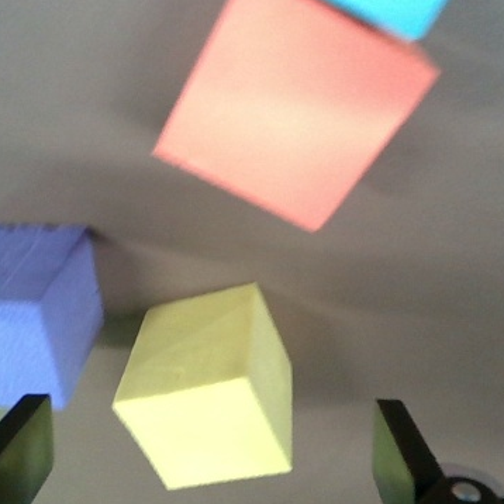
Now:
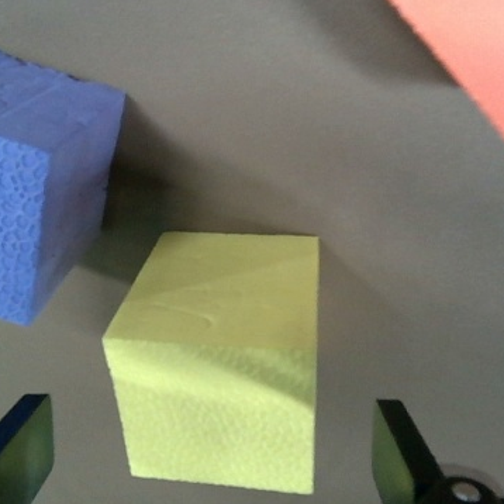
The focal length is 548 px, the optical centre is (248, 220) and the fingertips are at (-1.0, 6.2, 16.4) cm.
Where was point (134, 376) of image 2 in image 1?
[142, 424]
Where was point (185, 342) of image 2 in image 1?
[165, 392]
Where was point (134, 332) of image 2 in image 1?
[132, 394]
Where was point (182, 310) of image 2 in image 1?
[162, 369]
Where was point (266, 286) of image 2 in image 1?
[217, 334]
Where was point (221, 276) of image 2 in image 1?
[189, 334]
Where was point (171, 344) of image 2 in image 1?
[156, 396]
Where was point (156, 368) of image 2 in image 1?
[154, 414]
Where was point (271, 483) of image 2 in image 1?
[260, 471]
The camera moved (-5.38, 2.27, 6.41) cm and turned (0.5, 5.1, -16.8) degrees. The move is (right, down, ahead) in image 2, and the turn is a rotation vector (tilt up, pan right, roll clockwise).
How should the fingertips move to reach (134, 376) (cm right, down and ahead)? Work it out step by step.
In image 1: (142, 424)
Lens distortion: small
Corrected for the turn = (142, 424) rotated by (-0.5, -5.1, 16.8) degrees = (33, 387)
Parallax in x = 33 − 134 = -101 px
Pixels from centre = 33 − 248 = -215 px
Depth = (focal length × move right − pixels from centre × move ahead) ÷ parallax = (548 × (-5.38) − (-215) × 6.41) ÷ (-101) = (-2948.24 − (-1378.15)) ÷ (-101) = -1570.09 ÷ (-101) = 15.5 cm
Right of the camera = (x − centre x) × depth ÷ focal length = (134 − 248) × 15.5 ÷ 548 = -3.2 cm
Down from the camera = (y − centre y) × depth ÷ focal length = (376 − 220) × 15.5 ÷ 548 = 4.4 cm
From the fingertips = (right, down, depth) − fingertips = (-3.2, 4.4, 15.5) − (-1.0, 6.2, 16.4) = (-2.2, -1.8, -0.9) cm
If I closed now, would that point be between the fingertips? no
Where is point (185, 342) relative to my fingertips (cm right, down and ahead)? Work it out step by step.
In image 1: (165, 392)
Lens distortion: small
Corrected for the turn = (165, 392) rotated by (-0.5, -5.1, 16.8) degrees = (66, 362)
Parallax in x = 66 − 185 = -119 px
Pixels from centre = 66 − 248 = -182 px
Depth = (focal length × move right − pixels from centre × move ahead) ÷ parallax = (548 × (-5.38) − (-182) × 6.41) ÷ (-119) = (-2948.24 − (-1166.62)) ÷ (-119) = -1781.62 ÷ (-119) = 15.0 cm
Right of the camera = (x − centre x) × depth ÷ focal length = (185 − 248) × 15.0 ÷ 548 = -1.7 cm
Down from the camera = (y − centre y) × depth ÷ focal length = (342 − 220) × 15.0 ÷ 548 = 3.3 cm
From the fingertips = (right, down, depth) − fingertips = (-1.7, 3.3, 15.0) − (-1.0, 6.2, 16.4) = (-0.7, -2.9, -1.4) cm
If I closed now, would that point be between the fingertips? no
